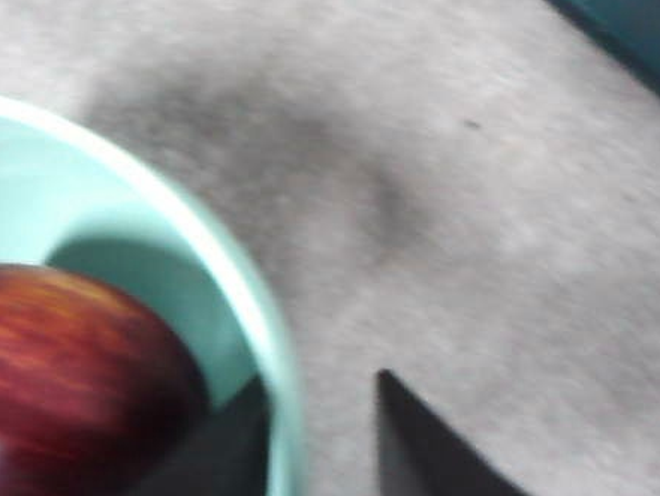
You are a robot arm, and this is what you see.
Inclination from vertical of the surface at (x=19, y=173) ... 39°
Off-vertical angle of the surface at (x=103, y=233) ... 63°
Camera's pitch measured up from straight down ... 12°
